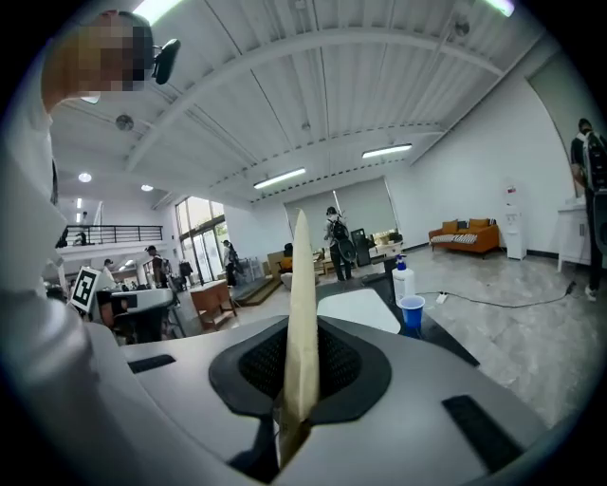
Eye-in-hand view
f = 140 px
what is distance of the spot at 280,196 to the camera
Answer:
around 4.75 m
Find the distance between the spot at 235,218 and the camera.
Answer:
around 5.12 m
How much is the distance from the spot at 400,240 to the spot at 278,246?
Answer:
around 3.98 m
which is deeper the spot at 264,276 or the spot at 400,240
Answer:
the spot at 264,276
what depth is the spot at 257,261 at
Answer:
around 4.88 m
Quick one: depth of the spot at 278,246?
Answer:
around 4.88 m
How far is the spot at 264,276 away from the spot at 235,218?
Answer:
around 2.45 m
Could you estimate how far the spot at 399,133 is from the camera?
Answer:
around 2.13 m
